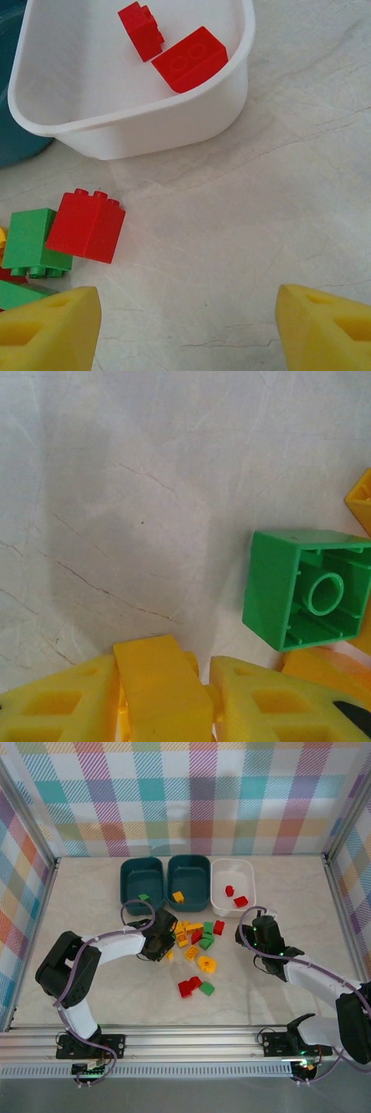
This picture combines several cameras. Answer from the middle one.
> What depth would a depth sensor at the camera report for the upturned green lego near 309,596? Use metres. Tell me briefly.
The upturned green lego near 309,596 appears at a camera distance of 0.088 m.
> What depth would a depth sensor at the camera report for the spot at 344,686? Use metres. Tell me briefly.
The spot at 344,686 appears at a camera distance of 0.100 m.
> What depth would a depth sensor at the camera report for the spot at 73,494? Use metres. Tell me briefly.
The spot at 73,494 appears at a camera distance of 0.076 m.
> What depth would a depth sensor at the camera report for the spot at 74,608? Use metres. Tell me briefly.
The spot at 74,608 appears at a camera distance of 0.084 m.
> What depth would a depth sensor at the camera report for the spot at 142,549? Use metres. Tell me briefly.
The spot at 142,549 appears at a camera distance of 0.087 m.
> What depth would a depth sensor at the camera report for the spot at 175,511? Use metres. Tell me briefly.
The spot at 175,511 appears at a camera distance of 0.088 m.
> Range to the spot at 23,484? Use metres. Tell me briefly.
The z-distance from the camera to the spot at 23,484 is 0.071 m.
